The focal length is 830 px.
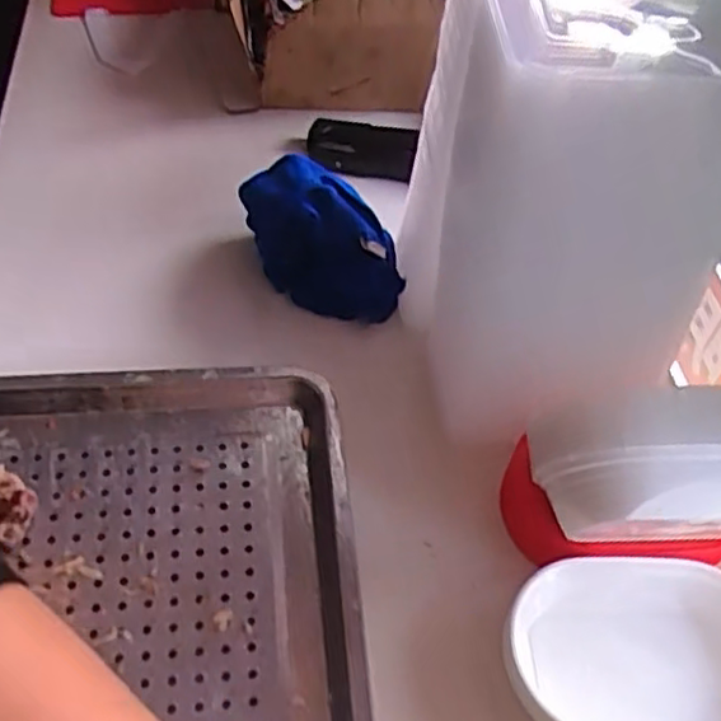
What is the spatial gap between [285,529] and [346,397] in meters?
0.177

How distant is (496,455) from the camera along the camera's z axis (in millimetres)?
641

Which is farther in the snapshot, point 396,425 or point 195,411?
point 396,425

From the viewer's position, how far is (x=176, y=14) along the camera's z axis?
1.036 metres

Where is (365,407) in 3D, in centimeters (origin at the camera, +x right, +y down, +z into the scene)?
(0.4, 4.0, 71.4)

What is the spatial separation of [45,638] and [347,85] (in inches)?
28.93

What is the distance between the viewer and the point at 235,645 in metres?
0.517

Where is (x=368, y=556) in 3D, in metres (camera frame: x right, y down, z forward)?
(0.006, 0.145, 0.619)

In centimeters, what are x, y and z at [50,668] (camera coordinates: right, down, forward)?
(-11.3, 11.2, 30.4)

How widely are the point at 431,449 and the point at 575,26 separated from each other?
13.52 inches

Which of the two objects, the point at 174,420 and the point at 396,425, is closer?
the point at 174,420

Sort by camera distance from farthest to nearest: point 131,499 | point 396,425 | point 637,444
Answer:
point 396,425, point 131,499, point 637,444

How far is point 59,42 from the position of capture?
1.031 metres

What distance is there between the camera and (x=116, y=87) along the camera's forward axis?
103.8 centimetres

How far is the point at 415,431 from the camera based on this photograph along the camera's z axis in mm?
689

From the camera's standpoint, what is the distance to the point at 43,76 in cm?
104.5

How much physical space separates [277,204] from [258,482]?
263 mm

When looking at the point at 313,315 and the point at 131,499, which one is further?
the point at 313,315

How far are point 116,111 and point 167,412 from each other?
1.869ft

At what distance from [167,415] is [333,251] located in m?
0.210

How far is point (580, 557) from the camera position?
55.4 cm

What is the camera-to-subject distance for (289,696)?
1.642 feet

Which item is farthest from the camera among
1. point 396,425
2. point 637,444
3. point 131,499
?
point 396,425
